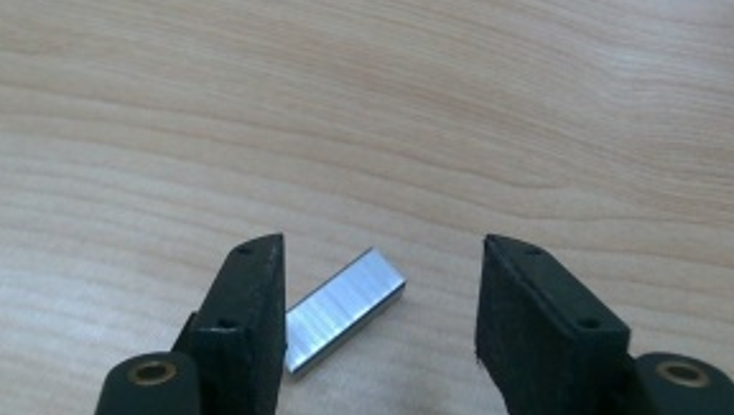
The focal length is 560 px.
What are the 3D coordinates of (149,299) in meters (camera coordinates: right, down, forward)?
(-0.055, 0.023, 0.135)

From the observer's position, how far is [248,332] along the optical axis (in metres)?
0.071

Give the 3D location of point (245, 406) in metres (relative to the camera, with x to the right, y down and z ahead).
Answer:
(-0.016, 0.026, 0.071)

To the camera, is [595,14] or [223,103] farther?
[595,14]

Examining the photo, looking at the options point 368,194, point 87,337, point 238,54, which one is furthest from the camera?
point 238,54

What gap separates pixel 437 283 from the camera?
0.474 feet

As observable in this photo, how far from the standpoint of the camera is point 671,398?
2.46 inches

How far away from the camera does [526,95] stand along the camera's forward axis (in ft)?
0.587

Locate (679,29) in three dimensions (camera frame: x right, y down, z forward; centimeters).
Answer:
(10.7, -6.1, 20.0)

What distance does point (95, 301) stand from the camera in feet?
0.438

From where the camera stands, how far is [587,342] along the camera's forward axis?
0.070 metres

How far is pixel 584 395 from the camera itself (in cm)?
7.1

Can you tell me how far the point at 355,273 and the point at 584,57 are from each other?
4.49 inches

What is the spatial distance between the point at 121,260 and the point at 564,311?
4.37 inches

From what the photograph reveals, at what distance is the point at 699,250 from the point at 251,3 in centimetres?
15.7

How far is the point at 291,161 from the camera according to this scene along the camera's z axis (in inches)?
6.26

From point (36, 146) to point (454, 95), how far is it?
12.4 cm

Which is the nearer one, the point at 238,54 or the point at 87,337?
the point at 87,337

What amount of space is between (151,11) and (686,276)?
181 mm

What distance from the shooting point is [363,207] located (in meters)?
0.154

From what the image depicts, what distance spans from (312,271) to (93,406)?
6.1 centimetres

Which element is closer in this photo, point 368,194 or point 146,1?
point 368,194

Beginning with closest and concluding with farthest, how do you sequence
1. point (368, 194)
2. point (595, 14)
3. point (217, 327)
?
point (217, 327) < point (368, 194) < point (595, 14)
